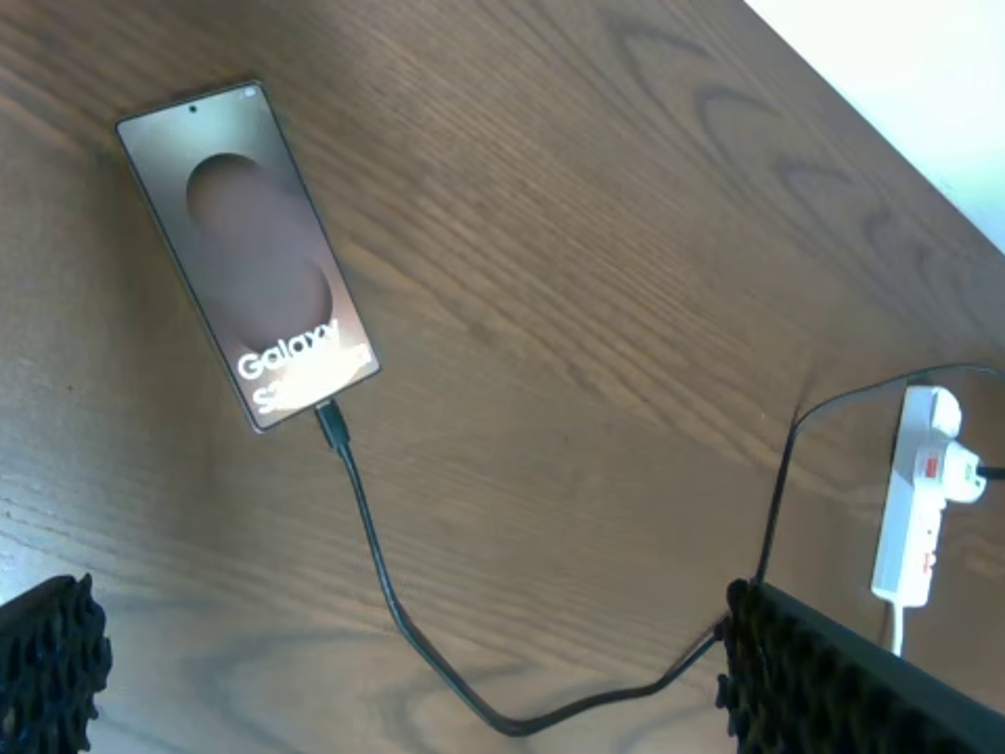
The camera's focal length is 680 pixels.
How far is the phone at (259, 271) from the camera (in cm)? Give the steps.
Real span ≈ 16.1 cm
Edges: (186, 101), (317, 403)
Span in the image = √((317 − 186)² + (403 − 101)²) = 329 px
Distance = focal length × real span ÷ span in the image = 680 × 16.1 ÷ 329 = 33.3 cm
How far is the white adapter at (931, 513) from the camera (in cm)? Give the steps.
Real span ≈ 20.5 cm
Edges: (915, 606), (952, 394)
Span in the image = √((952 − 915)² + (606 − 394)²) = 215 px
Distance = focal length × real span ÷ span in the image = 680 × 20.5 ÷ 215 = 64.8 cm
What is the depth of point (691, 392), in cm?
51.2
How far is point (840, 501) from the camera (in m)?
0.611
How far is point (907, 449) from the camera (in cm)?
64.5
